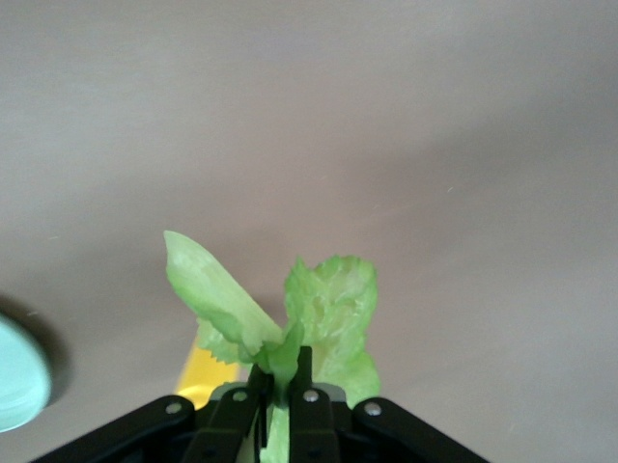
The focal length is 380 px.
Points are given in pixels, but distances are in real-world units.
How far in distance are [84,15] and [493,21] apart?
34.5 centimetres

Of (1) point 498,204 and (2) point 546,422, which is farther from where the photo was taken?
(2) point 546,422

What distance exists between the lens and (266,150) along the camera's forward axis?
35.7 centimetres

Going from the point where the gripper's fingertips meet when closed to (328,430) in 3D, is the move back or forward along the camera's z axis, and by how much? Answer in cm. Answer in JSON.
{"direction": "back", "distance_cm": 6.8}

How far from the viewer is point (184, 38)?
316mm

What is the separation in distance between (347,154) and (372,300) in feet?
0.724

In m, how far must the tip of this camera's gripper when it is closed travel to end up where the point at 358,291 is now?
0.046

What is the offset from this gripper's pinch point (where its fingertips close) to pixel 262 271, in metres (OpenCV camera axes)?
(-0.043, -0.018, 0.247)

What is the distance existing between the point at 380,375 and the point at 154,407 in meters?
0.415

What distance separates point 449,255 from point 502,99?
0.163 meters

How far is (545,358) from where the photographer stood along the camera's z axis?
1.561 ft

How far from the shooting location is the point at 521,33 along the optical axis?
0.322 meters

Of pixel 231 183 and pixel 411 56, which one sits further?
pixel 231 183

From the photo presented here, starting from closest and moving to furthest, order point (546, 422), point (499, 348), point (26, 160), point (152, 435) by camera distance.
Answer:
point (152, 435) → point (26, 160) → point (499, 348) → point (546, 422)

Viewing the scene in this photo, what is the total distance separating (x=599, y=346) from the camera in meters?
0.471

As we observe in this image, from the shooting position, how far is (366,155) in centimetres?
36.1

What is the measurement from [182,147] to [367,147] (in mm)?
175

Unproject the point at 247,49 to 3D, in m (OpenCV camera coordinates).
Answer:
(-0.055, -0.159, 0.321)

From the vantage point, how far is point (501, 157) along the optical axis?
36.6 centimetres

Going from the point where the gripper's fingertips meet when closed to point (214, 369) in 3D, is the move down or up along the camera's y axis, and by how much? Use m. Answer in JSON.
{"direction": "down", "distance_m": 0.060}

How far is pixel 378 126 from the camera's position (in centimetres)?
35.1

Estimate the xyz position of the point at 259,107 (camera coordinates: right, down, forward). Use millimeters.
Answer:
(-47, -115, 341)

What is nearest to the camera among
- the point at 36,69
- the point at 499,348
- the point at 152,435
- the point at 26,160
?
the point at 152,435

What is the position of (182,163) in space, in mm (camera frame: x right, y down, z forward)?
(-124, -67, 359)

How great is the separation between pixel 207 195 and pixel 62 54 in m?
0.169

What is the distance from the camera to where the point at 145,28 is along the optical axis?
1.023 ft
